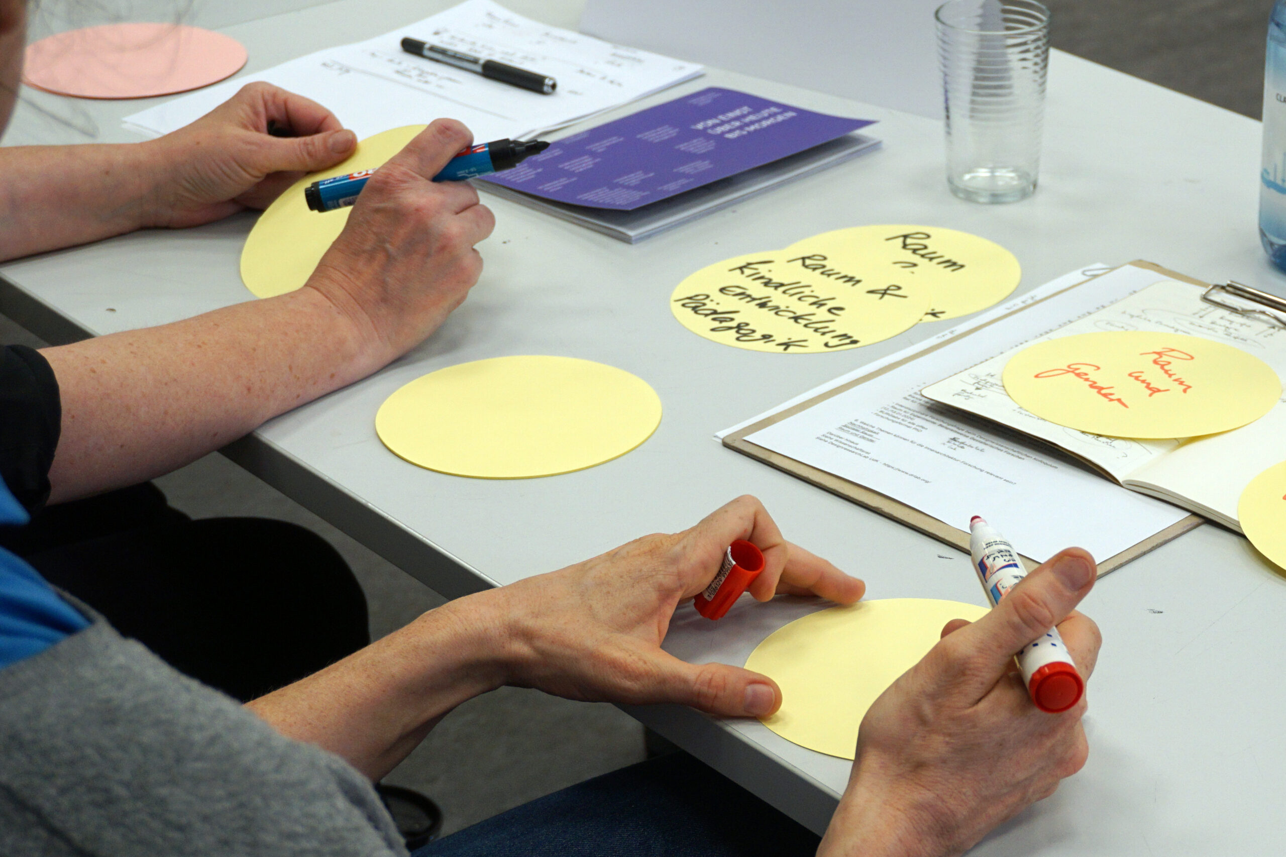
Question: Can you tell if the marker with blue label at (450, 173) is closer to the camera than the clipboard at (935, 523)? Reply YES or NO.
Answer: NO

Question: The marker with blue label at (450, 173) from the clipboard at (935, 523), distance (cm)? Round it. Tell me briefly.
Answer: Around 37 centimeters, point to point.

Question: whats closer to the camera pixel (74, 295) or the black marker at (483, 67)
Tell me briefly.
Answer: Pixel (74, 295), I think.

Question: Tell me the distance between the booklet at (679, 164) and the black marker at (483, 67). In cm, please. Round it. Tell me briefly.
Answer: Around 24 centimeters.

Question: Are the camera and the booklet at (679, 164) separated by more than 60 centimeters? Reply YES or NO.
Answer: YES

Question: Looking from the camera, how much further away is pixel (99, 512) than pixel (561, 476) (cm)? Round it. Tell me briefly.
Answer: Something like 25 centimeters.

